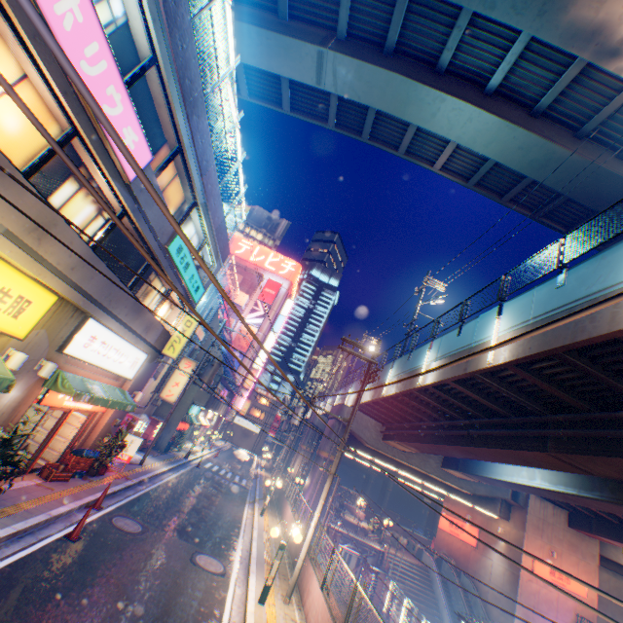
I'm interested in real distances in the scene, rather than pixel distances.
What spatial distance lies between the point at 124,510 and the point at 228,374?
21345mm

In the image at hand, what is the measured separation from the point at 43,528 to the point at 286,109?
25452 mm

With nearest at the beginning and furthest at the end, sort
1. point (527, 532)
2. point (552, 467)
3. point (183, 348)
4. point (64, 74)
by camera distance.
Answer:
point (64, 74)
point (552, 467)
point (183, 348)
point (527, 532)

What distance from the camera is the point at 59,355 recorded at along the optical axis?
9602 millimetres

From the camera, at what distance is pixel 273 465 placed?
47.7 meters

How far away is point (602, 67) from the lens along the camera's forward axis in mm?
13250

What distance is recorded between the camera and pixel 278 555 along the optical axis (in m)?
14.2

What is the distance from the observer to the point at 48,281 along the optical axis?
25.2 feet

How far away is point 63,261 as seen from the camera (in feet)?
25.8

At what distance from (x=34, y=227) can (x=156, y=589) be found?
9549mm

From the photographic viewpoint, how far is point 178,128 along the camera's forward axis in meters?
9.83

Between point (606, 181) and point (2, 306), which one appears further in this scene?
point (606, 181)

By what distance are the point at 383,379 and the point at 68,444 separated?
675 inches

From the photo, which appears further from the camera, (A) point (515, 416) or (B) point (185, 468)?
(B) point (185, 468)

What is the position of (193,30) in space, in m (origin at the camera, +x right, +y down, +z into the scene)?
(-3.23, -7.66, 8.50)

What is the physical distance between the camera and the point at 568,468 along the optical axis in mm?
11867

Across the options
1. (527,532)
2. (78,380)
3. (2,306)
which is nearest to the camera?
(2,306)

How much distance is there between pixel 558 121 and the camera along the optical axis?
55.0ft

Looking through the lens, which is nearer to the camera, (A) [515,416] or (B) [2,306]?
(B) [2,306]

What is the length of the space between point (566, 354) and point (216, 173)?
13809mm

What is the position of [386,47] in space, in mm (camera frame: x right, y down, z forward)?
(4049, -14185, 16719)

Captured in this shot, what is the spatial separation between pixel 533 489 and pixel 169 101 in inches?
993

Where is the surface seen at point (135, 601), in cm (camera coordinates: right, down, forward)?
(-425, 701, 754)
